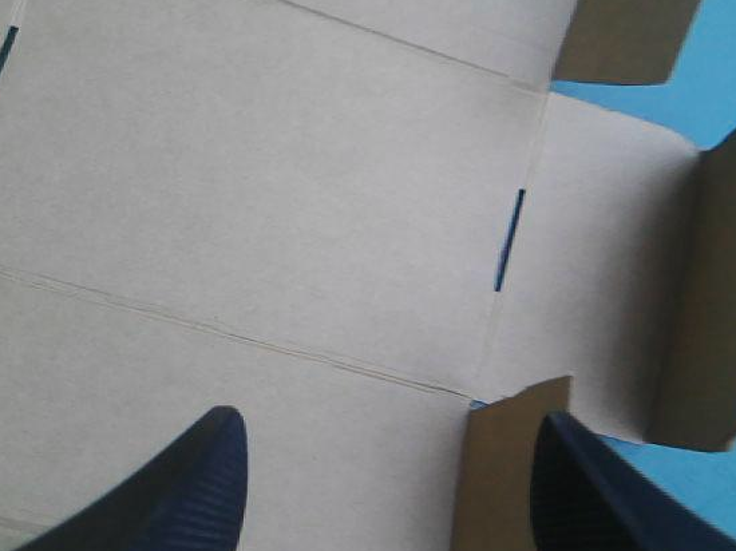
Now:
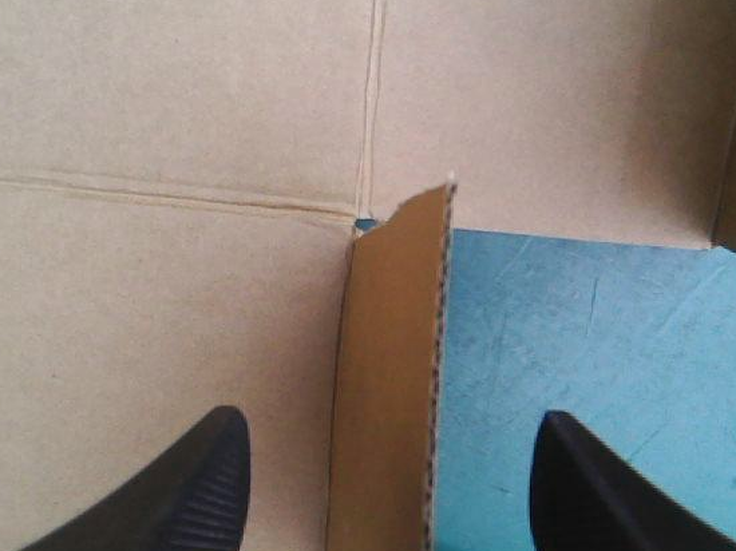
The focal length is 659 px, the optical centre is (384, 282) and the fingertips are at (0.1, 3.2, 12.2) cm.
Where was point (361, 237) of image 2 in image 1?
[482, 407]
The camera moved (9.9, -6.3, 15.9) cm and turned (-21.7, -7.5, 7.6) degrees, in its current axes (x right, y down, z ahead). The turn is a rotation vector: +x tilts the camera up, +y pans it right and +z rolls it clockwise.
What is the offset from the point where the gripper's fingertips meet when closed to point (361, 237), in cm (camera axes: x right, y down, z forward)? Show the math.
Same point in image 1: (482, 407)
Lens distortion: small
Without the rotation = (482, 407) rotated by (21.7, 7.5, -7.6) degrees = (573, 134)
Shift in x = 573 - 361 = 212 px
Pixels from centre = 573 - 384 = 189 px
Depth = (focal length · move right - pixels from centre · move ahead) / shift = (659 · 9.9 - 189 · 15.9) / 212 = (6524.1 - 3005.1) / 212 = 3519 / 212 = 16.6 cm
Right of the camera = (x - centre x) · depth / focal length = (361 - 384) · 16.6 / 659 = -0.6 cm
Down from the camera = (y - centre y) · depth / focal length = (237 - 282) · 16.6 / 659 = -1.1 cm
Offset = (right, down, depth) - fingertips = (-0.6, -1.1, 16.6) - (0.1, 3.2, 12.2) = (-0.7, -4.3, 4.4) cm
Between the fingers? no
